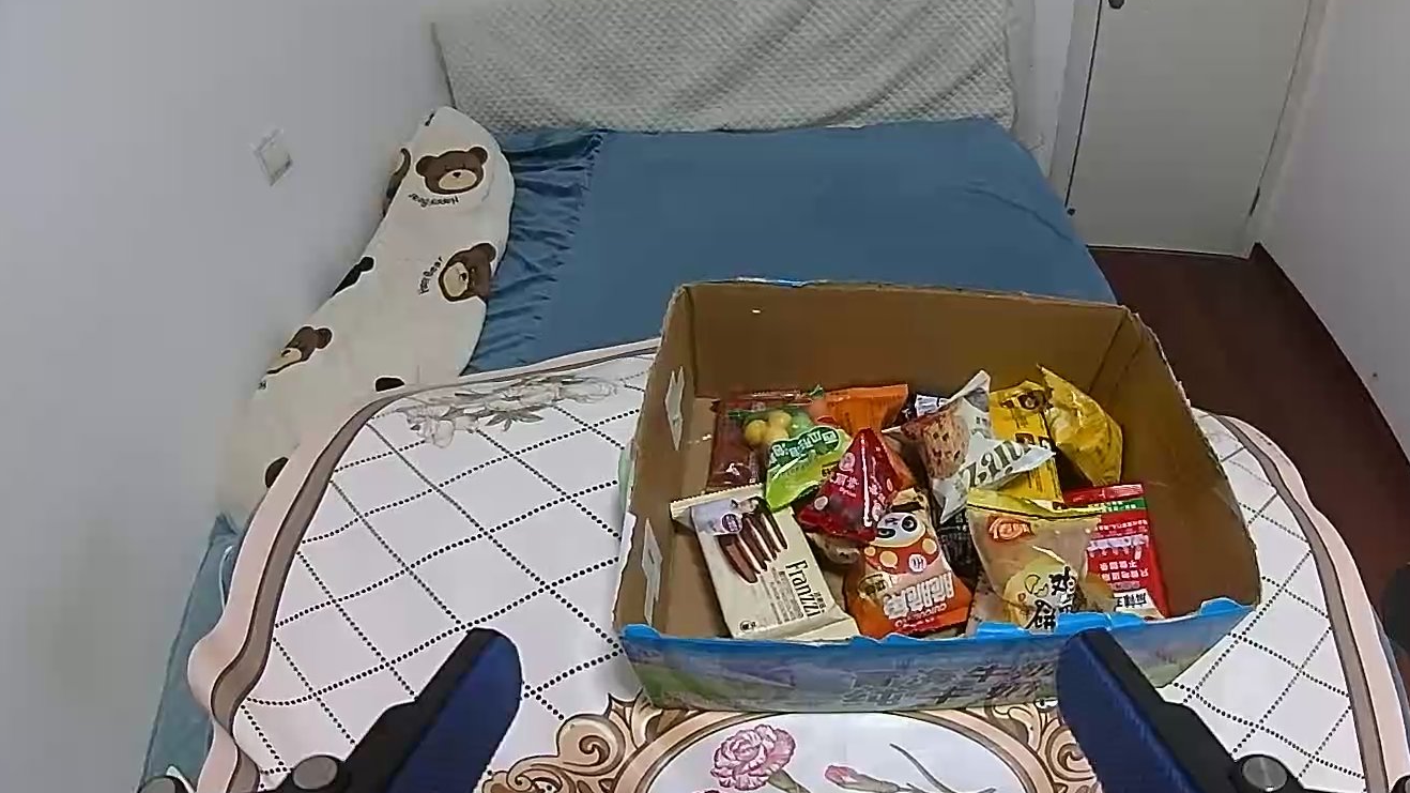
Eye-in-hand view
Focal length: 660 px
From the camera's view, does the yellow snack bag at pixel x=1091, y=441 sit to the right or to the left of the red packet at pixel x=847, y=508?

Right.

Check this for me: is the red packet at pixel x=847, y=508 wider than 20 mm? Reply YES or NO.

YES.

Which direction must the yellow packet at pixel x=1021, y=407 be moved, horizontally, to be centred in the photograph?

Left.

